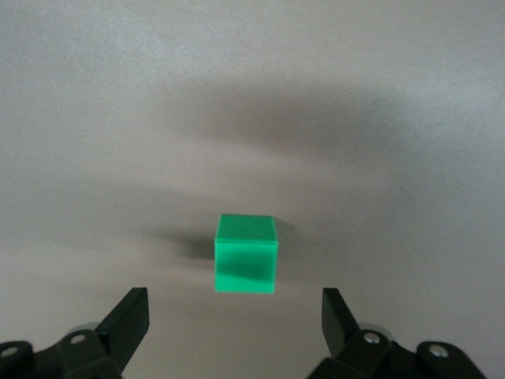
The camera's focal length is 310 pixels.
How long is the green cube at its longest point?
4.7cm.

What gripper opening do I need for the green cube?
3.3cm.

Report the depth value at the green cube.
16.0cm.

